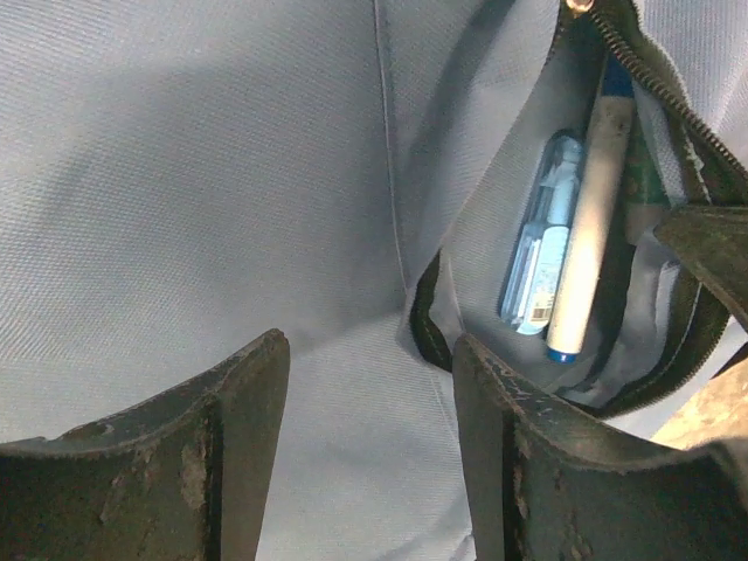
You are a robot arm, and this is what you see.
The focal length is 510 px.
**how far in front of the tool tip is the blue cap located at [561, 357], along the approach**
3.4 centimeters

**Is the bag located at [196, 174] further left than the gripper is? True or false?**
true

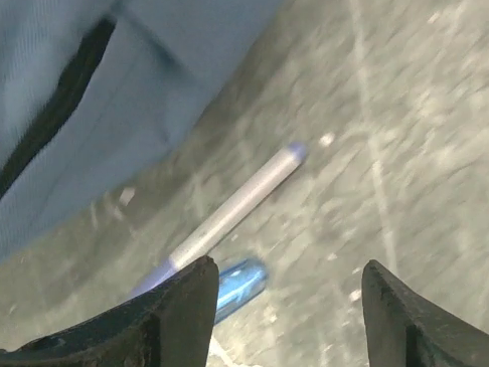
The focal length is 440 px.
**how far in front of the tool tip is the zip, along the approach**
5.4 centimeters

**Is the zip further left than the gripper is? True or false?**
true

